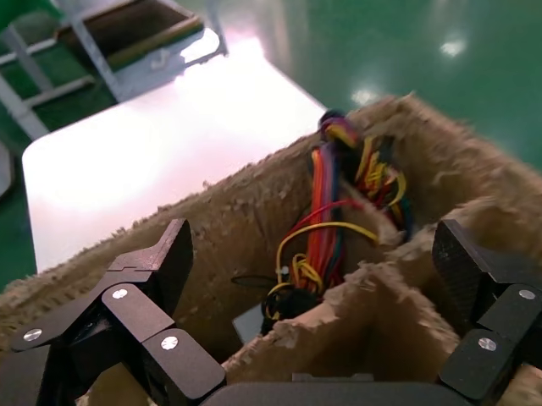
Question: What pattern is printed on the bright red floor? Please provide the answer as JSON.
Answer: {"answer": "The floor is not red; it is green, and no printed pattern is visible on it."}

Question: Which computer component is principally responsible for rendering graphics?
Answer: The graphics processing unit (GPU)

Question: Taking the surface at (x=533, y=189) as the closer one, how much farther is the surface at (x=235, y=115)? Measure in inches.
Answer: Around 21.6 inches.

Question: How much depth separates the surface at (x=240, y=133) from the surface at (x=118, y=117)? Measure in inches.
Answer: Around 4.7 inches.

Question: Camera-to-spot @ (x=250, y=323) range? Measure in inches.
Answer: Around 12.5 inches.

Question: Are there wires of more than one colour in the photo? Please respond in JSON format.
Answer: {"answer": "yes"}

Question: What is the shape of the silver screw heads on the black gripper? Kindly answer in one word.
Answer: Round

